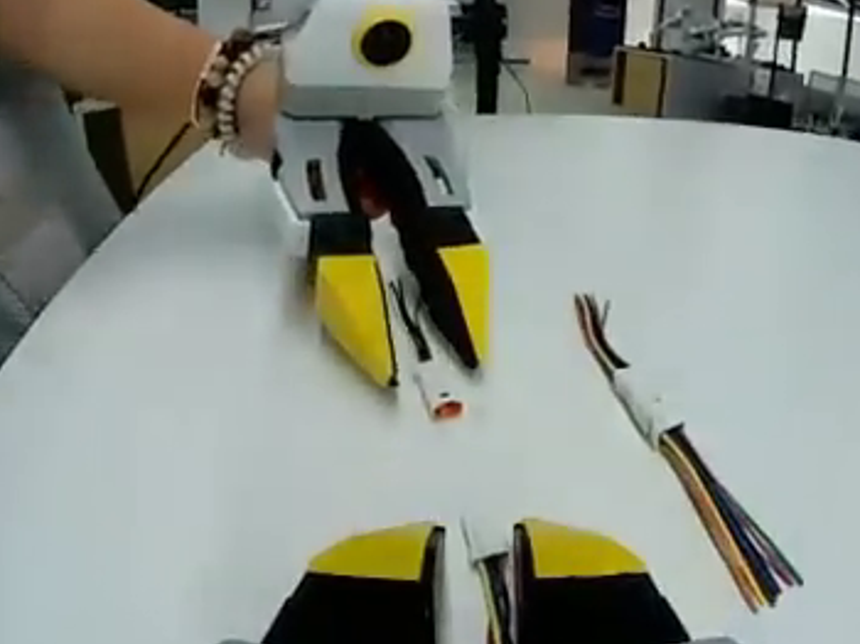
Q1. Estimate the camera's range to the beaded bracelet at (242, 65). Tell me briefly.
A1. Close to 0.248 meters.

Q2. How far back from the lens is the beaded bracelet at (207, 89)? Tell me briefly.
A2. Somewhere near 0.248 meters.

